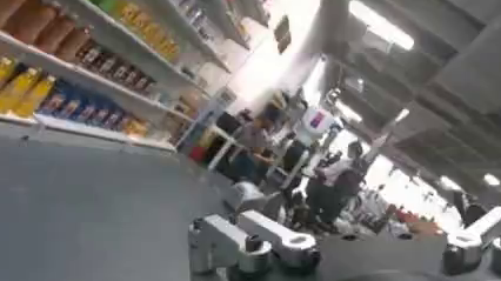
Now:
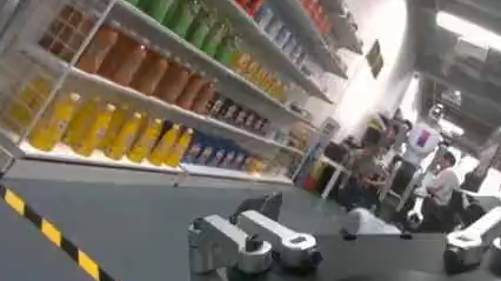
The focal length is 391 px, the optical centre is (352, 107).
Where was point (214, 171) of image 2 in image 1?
[79, 127]
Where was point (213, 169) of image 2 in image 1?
[78, 126]
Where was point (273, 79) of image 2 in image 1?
[164, 37]
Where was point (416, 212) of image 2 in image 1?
[301, 190]
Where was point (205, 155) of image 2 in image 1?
[69, 109]
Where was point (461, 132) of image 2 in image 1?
[359, 119]
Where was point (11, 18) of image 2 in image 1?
out of view
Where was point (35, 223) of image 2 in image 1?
out of view
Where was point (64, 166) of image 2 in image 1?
out of view
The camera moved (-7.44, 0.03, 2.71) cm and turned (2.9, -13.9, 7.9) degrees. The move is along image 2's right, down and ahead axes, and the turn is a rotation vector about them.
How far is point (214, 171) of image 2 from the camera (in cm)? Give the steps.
Same point in image 1: (79, 127)
Lens distortion: small
With the camera's turn undone = (79, 127) rotated by (-2.9, 13.9, -7.9) degrees = (206, 170)
Parallax in x = 206 − 214 = -8 px, too small to triangulate
Depth by eye ≈ 273.0 cm
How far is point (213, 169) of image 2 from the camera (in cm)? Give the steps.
Same point in image 1: (78, 126)
Lens distortion: small
With the camera's turn undone = (78, 126) rotated by (-2.9, 13.9, -7.9) degrees = (205, 170)
Parallax in x = 205 − 213 = -8 px, too small to triangulate
Depth by eye ≈ 272.6 cm
